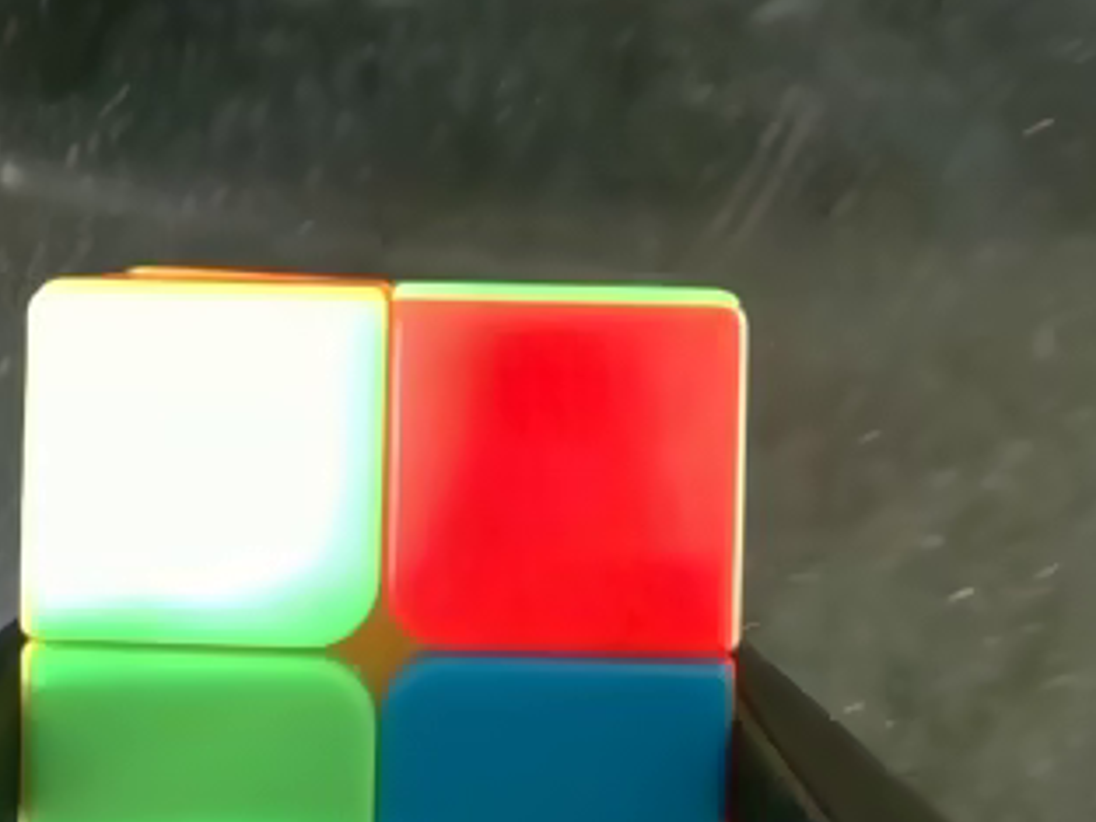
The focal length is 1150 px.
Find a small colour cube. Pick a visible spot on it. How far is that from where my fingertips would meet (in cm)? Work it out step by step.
Where the fingertips would meet: at (386, 637), depth ≈ 9.8 cm
Small colour cube: at (548, 816), depth ≈ 8.1 cm
Ahead = object depth - fingertip depth = 8.1 - 9.8 = -1.7 cm
Right of the fingertips ≈ 1.1 cm
Down from the fingertips ≈ 0.8 cm
Total distance = sqrt(ahead^2 + right^2 + down^2) = sqrt((-1.7)^2 + 1.1^2 + 0.8^2) = 2.2 cm
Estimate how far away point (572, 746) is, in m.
0.08
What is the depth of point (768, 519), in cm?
19.9
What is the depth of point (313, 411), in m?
0.08
